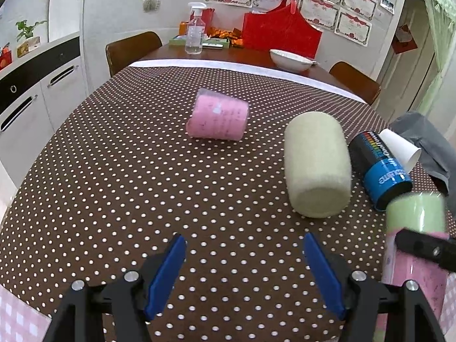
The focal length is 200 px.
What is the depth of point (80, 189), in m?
0.174
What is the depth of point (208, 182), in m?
0.219
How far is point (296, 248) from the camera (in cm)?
18.2
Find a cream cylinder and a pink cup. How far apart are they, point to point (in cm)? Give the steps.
Cream cylinder: pixel (317, 162), depth ≈ 17.4 cm
Pink cup: pixel (219, 116), depth ≈ 23.2 cm
Difference in the image plane ≈ 11.4 cm
Depth difference = 23.2 - 17.4 = 5.8 cm
Straight-line distance = √(difference in the image plane² + depth difference²) = √(11.4² + 5.8²) = 12.8 cm
